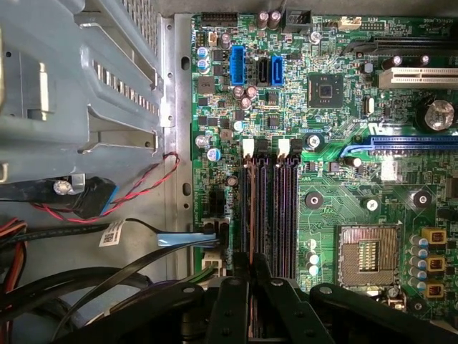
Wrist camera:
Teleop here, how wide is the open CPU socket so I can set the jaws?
4.1 cm
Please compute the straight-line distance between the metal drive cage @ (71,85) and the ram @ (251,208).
12.6 cm
